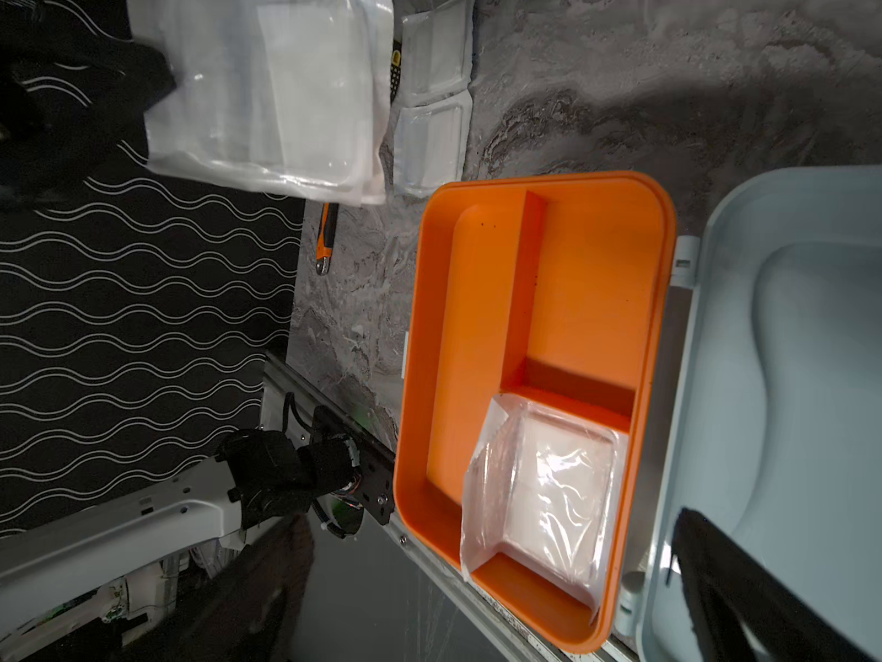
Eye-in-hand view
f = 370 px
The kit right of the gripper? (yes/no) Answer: yes
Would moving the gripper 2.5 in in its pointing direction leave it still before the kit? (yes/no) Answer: yes
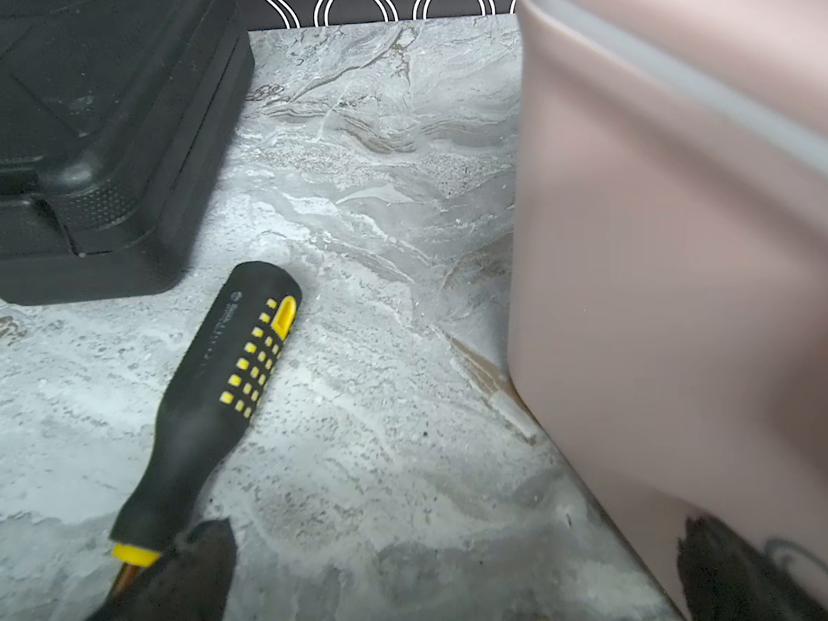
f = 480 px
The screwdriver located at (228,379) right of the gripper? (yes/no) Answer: no
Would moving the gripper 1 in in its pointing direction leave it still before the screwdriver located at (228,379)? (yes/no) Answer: yes
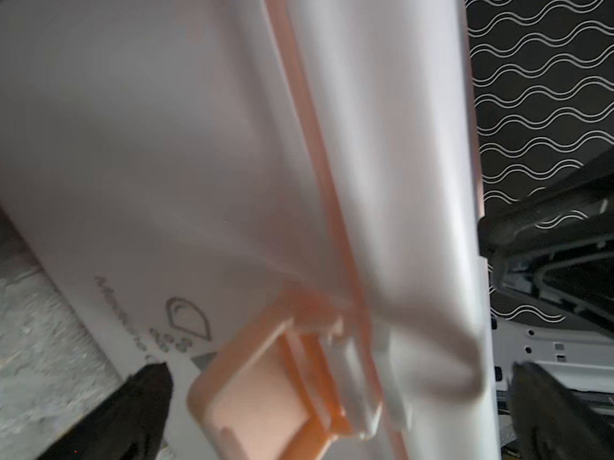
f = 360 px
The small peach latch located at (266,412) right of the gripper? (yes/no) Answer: no
